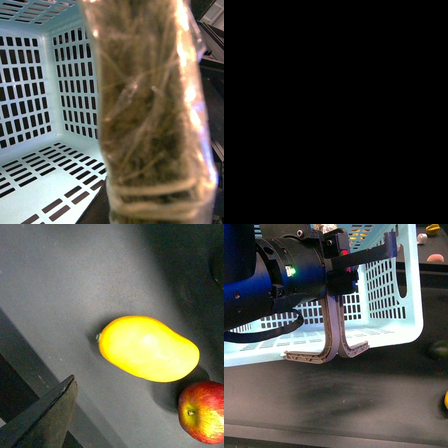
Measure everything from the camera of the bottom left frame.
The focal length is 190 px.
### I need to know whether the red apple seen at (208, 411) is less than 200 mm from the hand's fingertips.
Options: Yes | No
Yes

